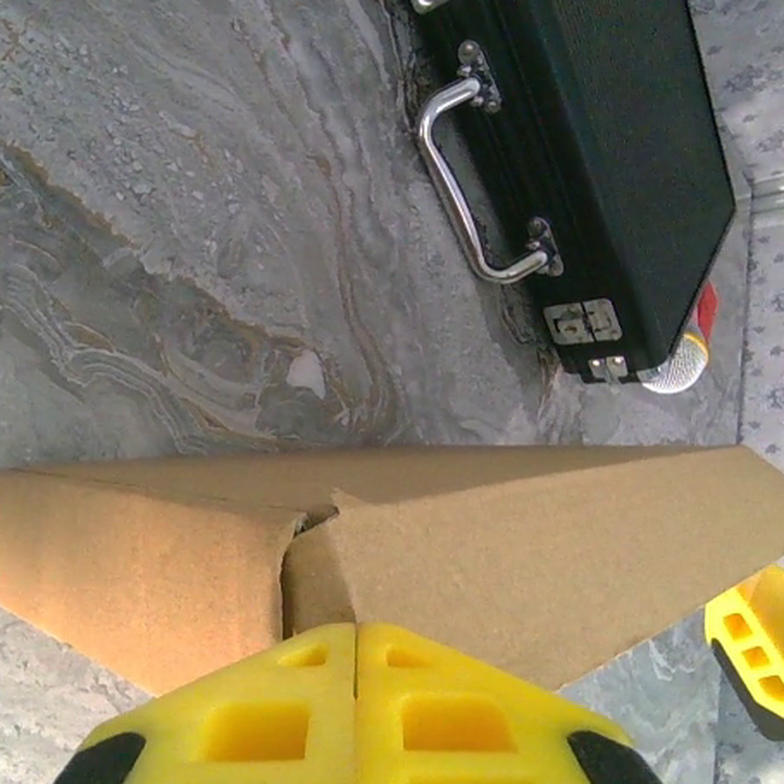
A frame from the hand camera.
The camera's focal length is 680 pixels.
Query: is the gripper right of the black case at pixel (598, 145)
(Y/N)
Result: N.
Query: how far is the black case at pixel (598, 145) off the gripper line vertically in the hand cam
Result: 46 mm up.
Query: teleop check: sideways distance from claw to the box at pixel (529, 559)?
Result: 35 mm to the right.
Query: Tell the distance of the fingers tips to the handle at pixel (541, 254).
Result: 311 mm.
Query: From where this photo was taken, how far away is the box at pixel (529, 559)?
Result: 132 mm.
